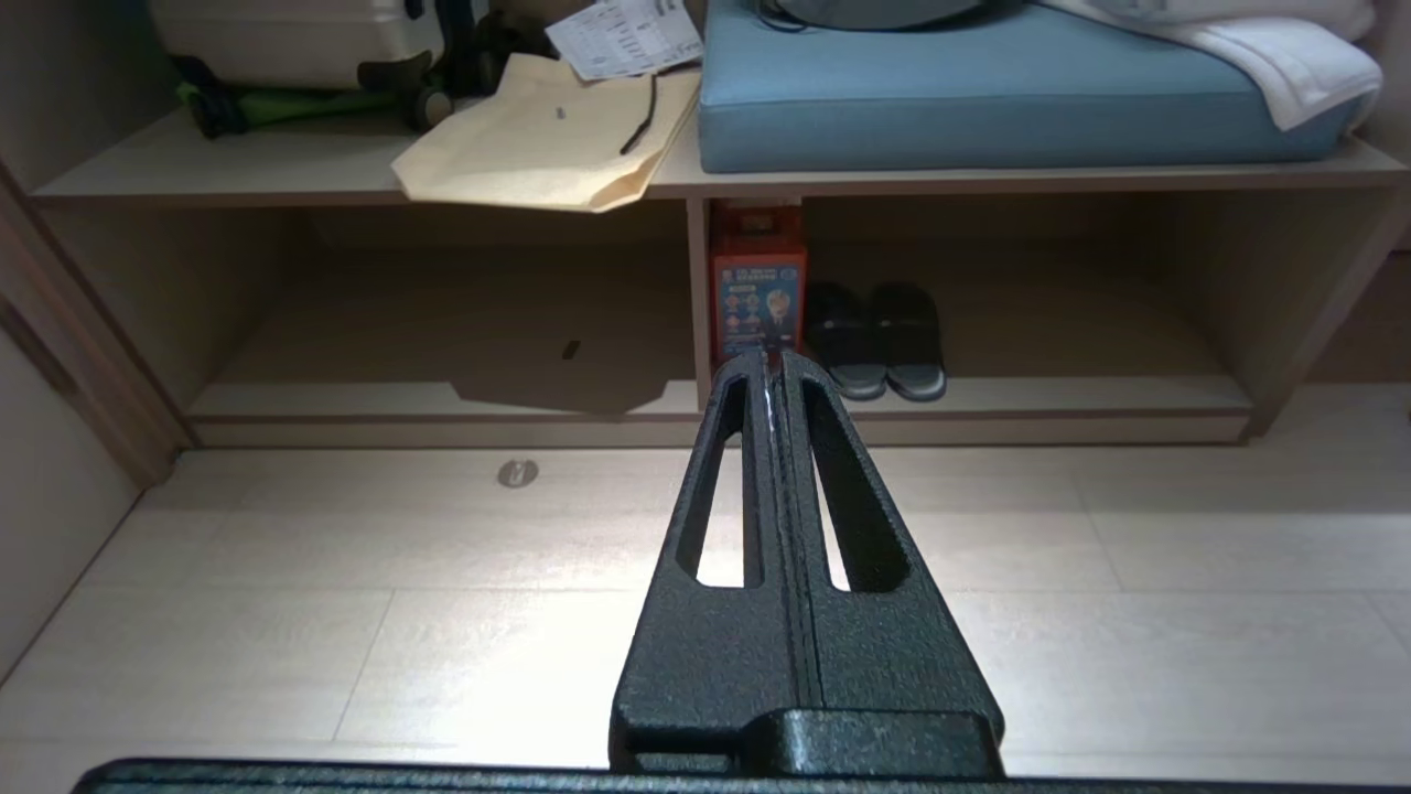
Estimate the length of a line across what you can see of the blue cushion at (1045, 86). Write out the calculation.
Real span ≈ 59.3 cm
Opposite edges: (702, 86), (1256, 86)
Span in pixels = 1256 − 702 = 554 px
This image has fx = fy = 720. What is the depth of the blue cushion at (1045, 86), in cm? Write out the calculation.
Depth = focal length × real span / span in pixels = 720 × 59.3 / 554 = 77.1 cm
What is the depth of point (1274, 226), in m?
0.980
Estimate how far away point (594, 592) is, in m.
0.912
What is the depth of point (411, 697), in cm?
81.4
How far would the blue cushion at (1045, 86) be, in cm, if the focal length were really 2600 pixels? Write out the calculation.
Depth = focal length × real span / span in pixels = 2600 × 59.3 / 554 = 278.3 cm
